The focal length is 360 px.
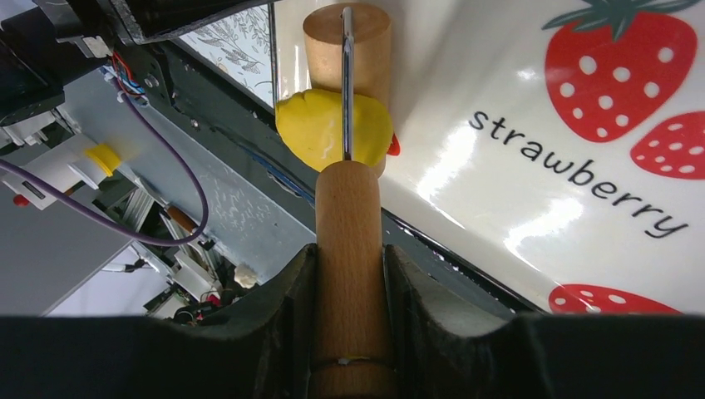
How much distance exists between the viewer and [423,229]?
281 mm

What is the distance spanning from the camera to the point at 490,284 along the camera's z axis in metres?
0.280

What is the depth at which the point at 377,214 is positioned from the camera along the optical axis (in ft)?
0.493

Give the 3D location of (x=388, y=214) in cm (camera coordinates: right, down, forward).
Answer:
(2.7, 0.9, 29.4)

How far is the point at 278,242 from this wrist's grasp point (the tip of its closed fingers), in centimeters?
37.6

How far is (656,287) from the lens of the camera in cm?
19.1

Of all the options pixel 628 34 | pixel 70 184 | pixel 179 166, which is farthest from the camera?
pixel 70 184

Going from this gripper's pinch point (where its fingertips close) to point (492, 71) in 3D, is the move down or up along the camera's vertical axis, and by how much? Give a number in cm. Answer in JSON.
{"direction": "up", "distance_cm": 7.8}

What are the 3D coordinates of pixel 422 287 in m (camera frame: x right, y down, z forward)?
(0.017, 0.022, 0.093)

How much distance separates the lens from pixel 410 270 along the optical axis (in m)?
0.106

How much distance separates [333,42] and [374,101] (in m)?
0.035

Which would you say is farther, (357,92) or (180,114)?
(180,114)

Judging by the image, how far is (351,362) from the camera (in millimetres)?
106

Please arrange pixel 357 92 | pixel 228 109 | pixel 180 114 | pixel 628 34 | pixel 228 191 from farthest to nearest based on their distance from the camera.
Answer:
pixel 228 191, pixel 180 114, pixel 228 109, pixel 357 92, pixel 628 34

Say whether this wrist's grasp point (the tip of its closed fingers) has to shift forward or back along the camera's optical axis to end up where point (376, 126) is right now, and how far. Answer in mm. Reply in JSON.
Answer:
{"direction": "forward", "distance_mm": 37}

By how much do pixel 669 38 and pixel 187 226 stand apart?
737 mm

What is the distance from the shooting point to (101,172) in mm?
709

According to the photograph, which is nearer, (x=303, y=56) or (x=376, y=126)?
(x=376, y=126)

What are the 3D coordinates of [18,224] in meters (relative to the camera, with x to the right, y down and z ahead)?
(-1.203, 0.075, 1.269)

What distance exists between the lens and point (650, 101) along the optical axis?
135 mm

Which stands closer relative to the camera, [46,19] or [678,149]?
[678,149]

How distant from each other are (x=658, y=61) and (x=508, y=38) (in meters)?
0.052

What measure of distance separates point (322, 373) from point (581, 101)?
0.146 m

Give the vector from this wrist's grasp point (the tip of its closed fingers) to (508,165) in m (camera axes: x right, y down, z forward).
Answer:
(0.083, -0.039, 0.044)

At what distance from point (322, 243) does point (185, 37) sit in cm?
24.6

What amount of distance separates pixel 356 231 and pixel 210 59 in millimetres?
231

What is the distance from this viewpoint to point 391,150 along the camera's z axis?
23.8cm
